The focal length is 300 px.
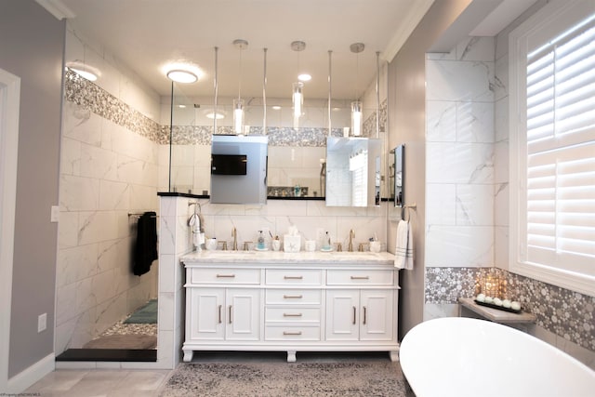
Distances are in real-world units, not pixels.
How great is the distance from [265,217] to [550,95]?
91.5 inches

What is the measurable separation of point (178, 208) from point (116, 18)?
164 cm

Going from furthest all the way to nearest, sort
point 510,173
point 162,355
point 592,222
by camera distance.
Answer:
point 162,355 > point 510,173 > point 592,222

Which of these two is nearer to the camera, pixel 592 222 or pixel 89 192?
pixel 592 222

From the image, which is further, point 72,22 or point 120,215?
point 120,215

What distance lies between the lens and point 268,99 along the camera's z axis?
361 centimetres

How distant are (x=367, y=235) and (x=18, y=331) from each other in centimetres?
283

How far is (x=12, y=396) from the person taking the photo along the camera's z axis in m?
1.93

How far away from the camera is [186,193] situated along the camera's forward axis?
264 cm

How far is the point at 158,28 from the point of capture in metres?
2.58

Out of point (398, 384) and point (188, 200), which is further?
point (188, 200)

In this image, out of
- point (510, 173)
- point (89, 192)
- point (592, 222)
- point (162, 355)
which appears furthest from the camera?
point (89, 192)

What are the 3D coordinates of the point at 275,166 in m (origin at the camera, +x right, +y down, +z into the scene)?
(-0.23, -0.34, 3.21)

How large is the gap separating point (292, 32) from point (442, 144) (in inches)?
61.3

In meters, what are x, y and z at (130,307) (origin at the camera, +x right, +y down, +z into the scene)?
(-1.92, 1.25, 3.46)

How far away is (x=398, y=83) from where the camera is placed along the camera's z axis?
272cm

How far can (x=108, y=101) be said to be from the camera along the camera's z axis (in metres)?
3.04

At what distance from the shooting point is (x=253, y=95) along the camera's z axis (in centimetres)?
364

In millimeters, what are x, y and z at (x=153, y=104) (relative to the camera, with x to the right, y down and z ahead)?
(-1899, -1241, 3969)

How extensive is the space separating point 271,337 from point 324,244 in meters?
0.99

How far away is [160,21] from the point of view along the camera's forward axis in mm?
2482

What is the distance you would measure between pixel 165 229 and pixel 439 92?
2320mm

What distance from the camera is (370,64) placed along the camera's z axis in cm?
309
